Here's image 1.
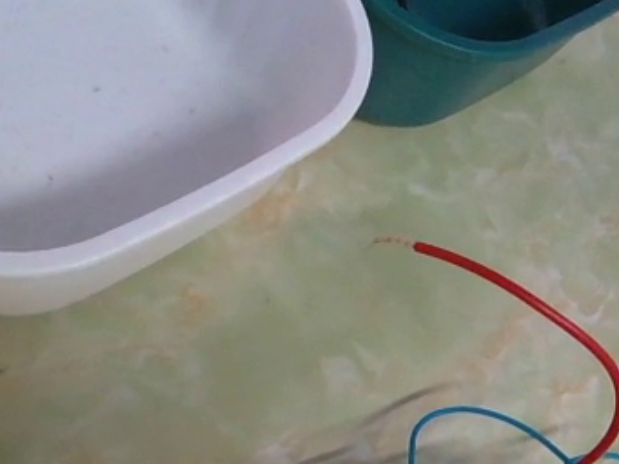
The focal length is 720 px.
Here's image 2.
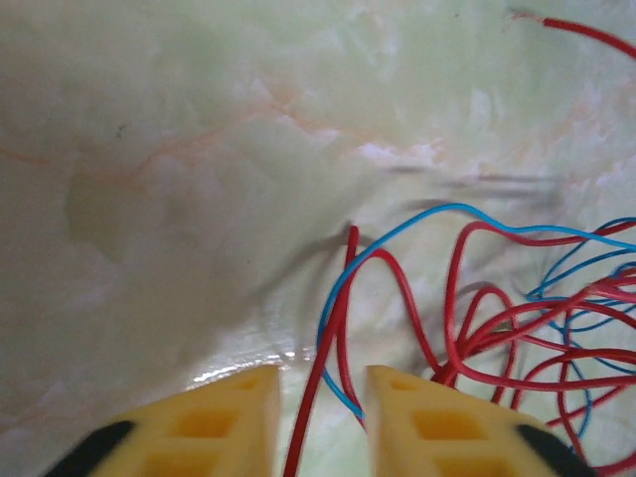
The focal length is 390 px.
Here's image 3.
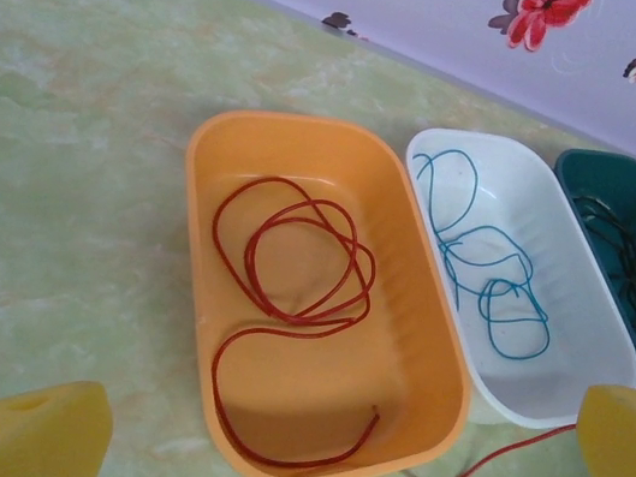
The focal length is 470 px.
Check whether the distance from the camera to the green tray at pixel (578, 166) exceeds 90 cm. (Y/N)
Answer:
N
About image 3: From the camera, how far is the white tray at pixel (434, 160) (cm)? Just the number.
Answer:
42.4
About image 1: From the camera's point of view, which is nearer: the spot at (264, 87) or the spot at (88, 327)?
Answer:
spot at (88, 327)
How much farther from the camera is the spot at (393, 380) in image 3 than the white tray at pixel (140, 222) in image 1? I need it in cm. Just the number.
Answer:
17.0
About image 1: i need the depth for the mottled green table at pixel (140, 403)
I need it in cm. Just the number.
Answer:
21.6
